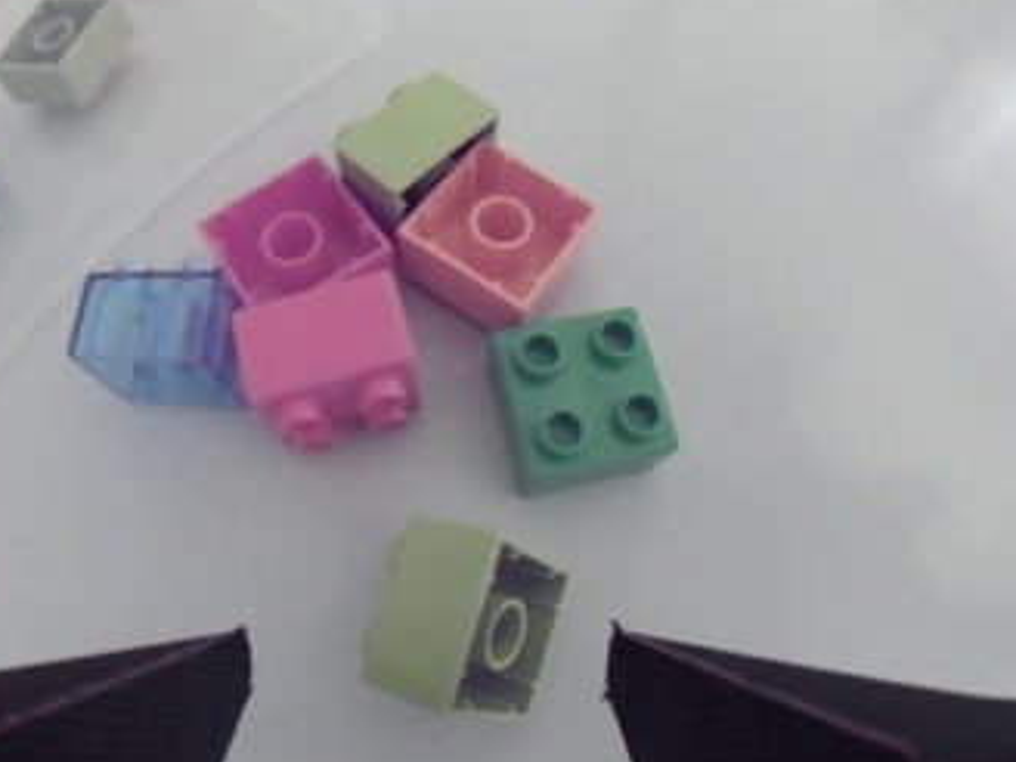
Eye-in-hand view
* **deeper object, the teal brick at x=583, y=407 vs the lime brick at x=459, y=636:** the teal brick
